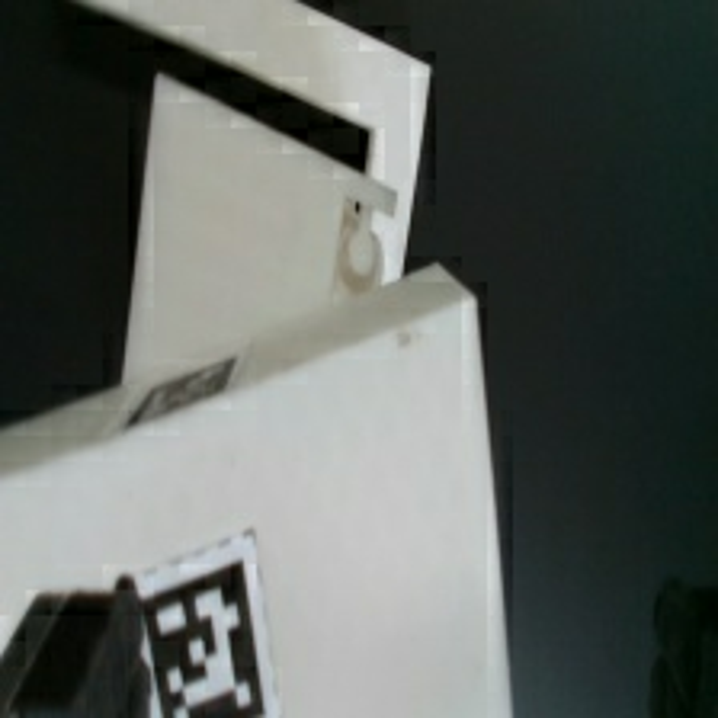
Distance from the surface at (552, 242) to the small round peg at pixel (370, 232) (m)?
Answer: 0.174m
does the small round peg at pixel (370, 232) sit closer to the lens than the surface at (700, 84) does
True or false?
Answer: True
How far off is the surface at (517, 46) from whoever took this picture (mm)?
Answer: 250mm
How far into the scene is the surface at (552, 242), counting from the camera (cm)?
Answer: 26.4cm
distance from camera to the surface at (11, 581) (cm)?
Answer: 9.2cm
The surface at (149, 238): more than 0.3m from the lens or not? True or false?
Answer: False
